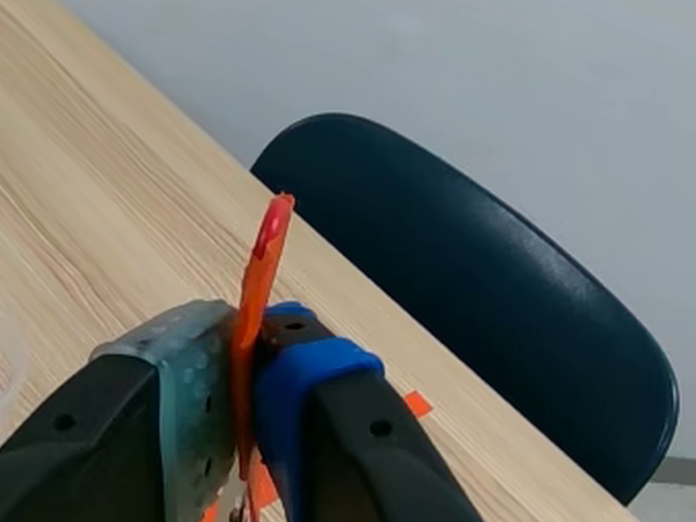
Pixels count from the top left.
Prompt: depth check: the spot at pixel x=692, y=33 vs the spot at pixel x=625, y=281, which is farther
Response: The farther one is the spot at pixel x=625, y=281.

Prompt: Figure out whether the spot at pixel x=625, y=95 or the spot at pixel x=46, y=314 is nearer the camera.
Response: That would be the spot at pixel x=46, y=314.

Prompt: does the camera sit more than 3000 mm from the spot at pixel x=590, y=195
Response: Nope.

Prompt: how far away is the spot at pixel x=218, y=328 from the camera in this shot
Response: Estimated at 116 mm.

